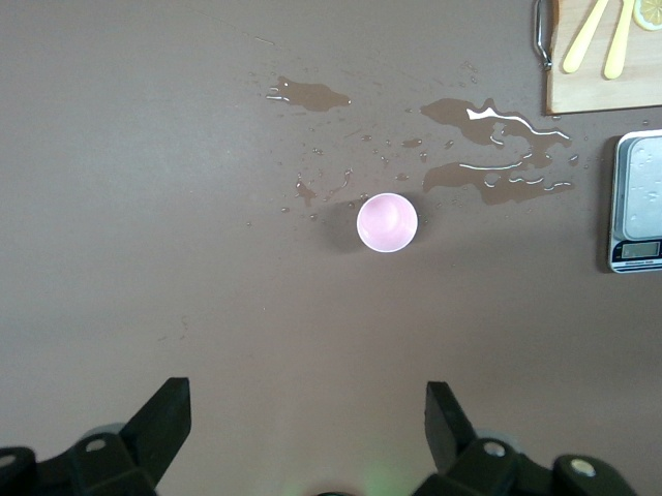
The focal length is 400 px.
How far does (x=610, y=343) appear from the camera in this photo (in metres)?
0.642

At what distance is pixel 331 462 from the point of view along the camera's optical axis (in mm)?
681

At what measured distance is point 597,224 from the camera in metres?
0.600

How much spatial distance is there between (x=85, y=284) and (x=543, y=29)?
75.6cm

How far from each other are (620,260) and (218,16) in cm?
66.9

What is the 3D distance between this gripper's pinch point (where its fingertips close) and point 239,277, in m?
0.467

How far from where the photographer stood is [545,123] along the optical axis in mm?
568

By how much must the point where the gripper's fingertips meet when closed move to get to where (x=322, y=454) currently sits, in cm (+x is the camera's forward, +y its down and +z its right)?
(51.3, 28.1, -1.0)

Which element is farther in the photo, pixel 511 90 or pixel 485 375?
pixel 485 375

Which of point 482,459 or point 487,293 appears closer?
point 482,459

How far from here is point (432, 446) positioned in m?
0.140

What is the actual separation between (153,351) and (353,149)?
443mm

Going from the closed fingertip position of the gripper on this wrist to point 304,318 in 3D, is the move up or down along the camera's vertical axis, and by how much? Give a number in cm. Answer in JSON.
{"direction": "down", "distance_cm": 4.1}

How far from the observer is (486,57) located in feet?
1.798

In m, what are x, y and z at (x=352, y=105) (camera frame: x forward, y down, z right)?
(0.560, -0.205, 0.025)

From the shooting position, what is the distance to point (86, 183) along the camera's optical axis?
1.895 ft

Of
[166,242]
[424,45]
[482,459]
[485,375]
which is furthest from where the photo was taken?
[485,375]

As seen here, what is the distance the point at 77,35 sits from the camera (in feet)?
1.756

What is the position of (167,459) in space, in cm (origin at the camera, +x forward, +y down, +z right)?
(13.1, 6.8, -5.5)

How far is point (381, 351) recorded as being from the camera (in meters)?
0.640

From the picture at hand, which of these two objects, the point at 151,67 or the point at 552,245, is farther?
the point at 552,245

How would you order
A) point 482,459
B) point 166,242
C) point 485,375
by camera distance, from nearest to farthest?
point 482,459
point 166,242
point 485,375

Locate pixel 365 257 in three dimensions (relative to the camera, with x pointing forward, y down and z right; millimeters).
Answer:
(607, 8, 47)

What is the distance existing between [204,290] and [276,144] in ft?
0.813

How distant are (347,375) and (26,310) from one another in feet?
1.677

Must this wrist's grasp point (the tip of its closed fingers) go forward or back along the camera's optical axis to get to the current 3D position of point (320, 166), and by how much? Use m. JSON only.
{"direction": "forward", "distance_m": 0.413}

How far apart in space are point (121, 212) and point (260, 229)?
8.08 inches
